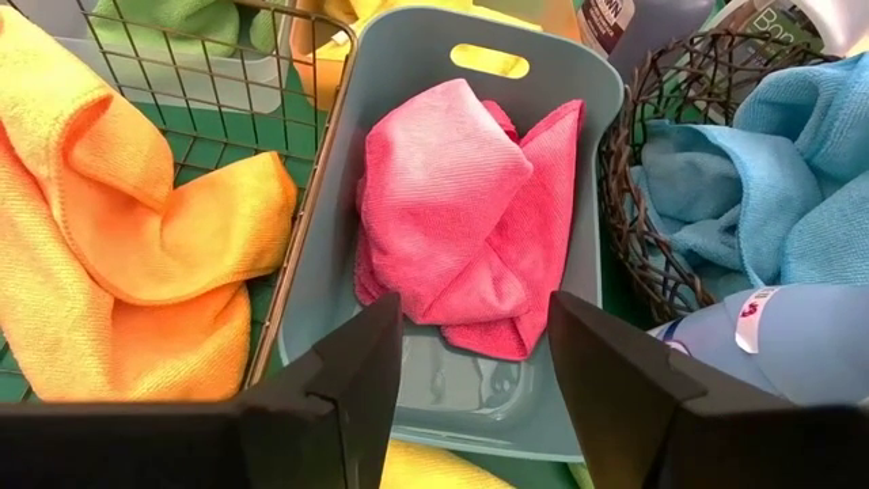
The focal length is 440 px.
Operator: which direction does the teal bin at (481, 405) need to be dragged to reach the orange towel at (131, 253), right or left?
Robot: Left.
Operator: Please determine whether the pink towel at (466, 194) is within 100 mm of the gripper's fingertips in straight-line distance.
Robot: No.
Operator: Which way, left or right, should the orange towel at (131, 253) be dragged across the image to reach the yellow towel at (421, 467)?
Robot: Right.
